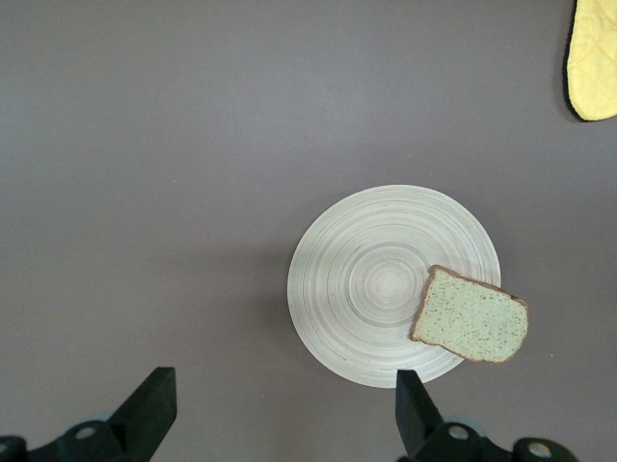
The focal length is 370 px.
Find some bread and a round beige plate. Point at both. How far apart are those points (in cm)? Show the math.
Bread: at (468, 317), depth ≈ 51.1 cm
Round beige plate: at (362, 260), depth ≈ 54.0 cm
Gap in the image plane ≈ 16.0 cm
Depth gap = 54.0 − 51.1 = 2.9 cm
Straight-line distance = √(gap in the image plane² + depth gap²) = √(16.0² + 2.9²) = 16.3 cm
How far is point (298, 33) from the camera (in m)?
0.50
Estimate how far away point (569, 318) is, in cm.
56.0
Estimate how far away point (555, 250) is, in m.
0.54
